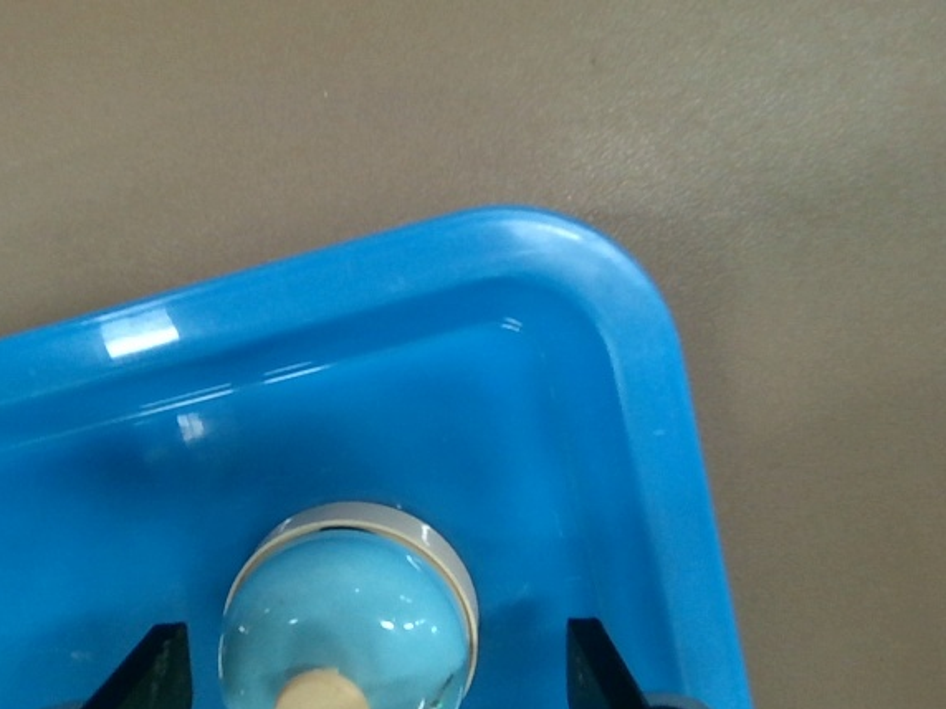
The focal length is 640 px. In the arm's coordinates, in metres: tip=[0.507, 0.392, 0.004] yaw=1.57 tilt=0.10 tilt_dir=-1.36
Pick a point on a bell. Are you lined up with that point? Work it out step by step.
Bell: at (346, 655)
Where the gripper would land: (378, 632)
Offset right in the image ≈ -0.002 m
Offset up in the image ≈ 0.011 m (measured parallel to the ground, though from here the point appears below the landing spot)
Image right, in the arm's axes = (cos(yaw), sin(yaw)) = (cos(1.57), sin(1.57)) = (0.001, 1.000)
Image up, in the arm's axes = (-sin(yaw), cos(yaw)) = (-1.000, 0.001)
Move = offset right · image right + offset up · image up = -0.002 · (0.001, 1.000) + 0.011 · (-1.000, 0.001) = (-0.011, -0.002) m
Target = tip + move = (0.507, 0.392) + (-0.011, -0.002) = (0.496, 0.390) m
Length of the move = √((-0.011)² + (-0.002)²) = 0.011 m
Lined up (within 0.02 m)? 0.011 < 0.02, so yes
